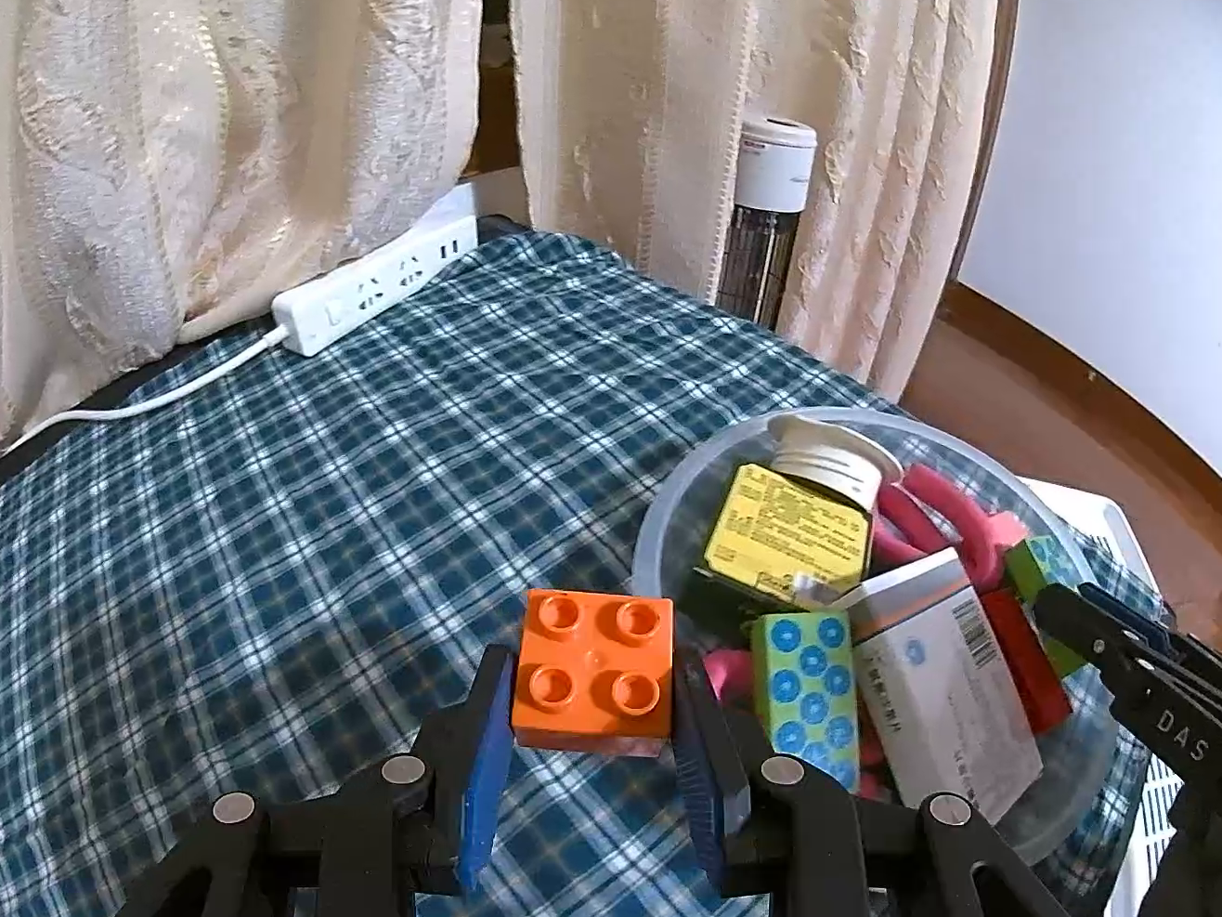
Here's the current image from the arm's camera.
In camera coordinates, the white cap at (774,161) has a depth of 49.0 cm.
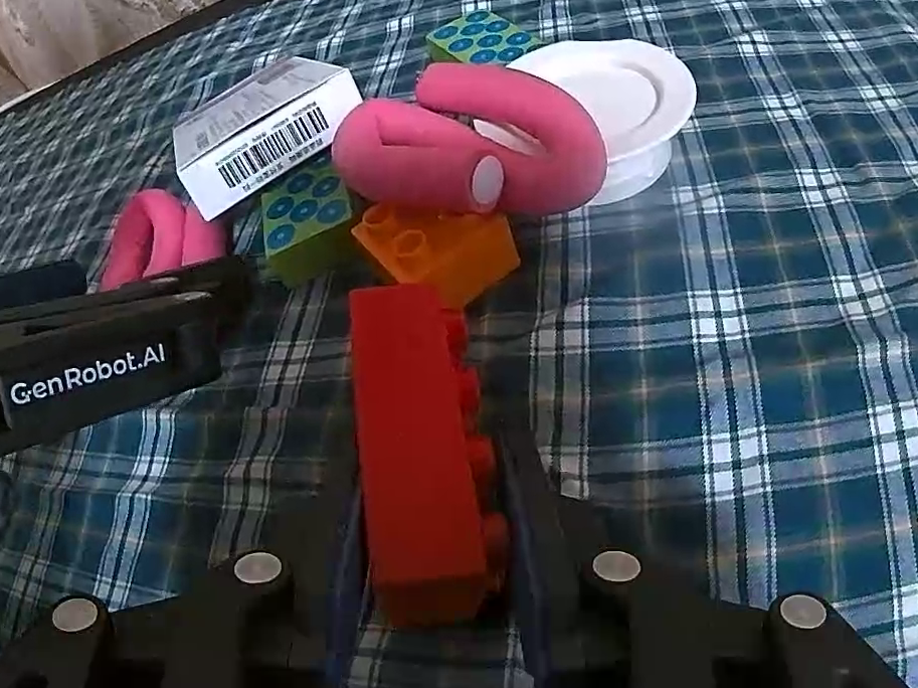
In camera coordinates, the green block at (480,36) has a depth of 22.6 cm.
